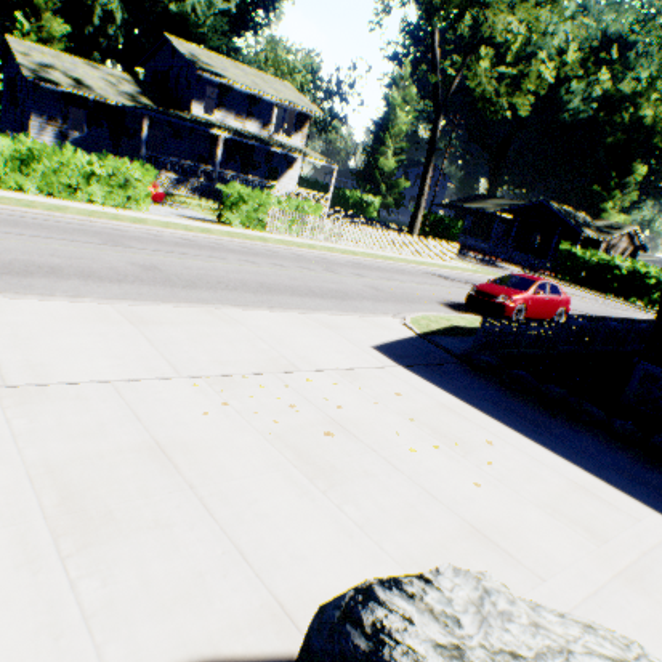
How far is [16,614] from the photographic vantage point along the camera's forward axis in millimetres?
3209

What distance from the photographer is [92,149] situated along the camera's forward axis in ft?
119

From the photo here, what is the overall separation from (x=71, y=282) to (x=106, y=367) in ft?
13.7

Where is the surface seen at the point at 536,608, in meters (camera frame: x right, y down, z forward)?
(1.37, 1.86, 3.22)

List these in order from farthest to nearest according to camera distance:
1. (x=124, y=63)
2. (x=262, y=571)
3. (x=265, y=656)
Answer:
(x=124, y=63)
(x=262, y=571)
(x=265, y=656)

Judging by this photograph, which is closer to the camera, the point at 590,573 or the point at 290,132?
the point at 590,573

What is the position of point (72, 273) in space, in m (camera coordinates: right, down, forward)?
(-5.41, -1.15, 11.12)

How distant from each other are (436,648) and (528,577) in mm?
2996

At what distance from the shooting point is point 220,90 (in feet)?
131

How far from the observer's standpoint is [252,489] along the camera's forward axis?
16.8 ft

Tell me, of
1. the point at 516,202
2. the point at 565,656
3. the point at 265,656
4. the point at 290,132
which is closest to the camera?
the point at 565,656

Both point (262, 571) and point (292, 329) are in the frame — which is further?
point (292, 329)

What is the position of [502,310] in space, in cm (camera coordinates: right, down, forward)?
(582, -63, 1738)

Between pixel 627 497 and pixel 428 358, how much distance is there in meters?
5.16

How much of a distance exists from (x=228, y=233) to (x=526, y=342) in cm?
1365

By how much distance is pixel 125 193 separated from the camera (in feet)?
70.2

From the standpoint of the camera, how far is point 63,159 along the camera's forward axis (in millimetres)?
19903

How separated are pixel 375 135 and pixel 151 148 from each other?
3664cm

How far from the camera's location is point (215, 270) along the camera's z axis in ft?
48.9

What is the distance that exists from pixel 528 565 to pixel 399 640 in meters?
3.26

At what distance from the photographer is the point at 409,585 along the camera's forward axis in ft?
8.51

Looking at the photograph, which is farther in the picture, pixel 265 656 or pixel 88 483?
pixel 88 483

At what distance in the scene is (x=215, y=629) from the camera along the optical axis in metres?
3.41
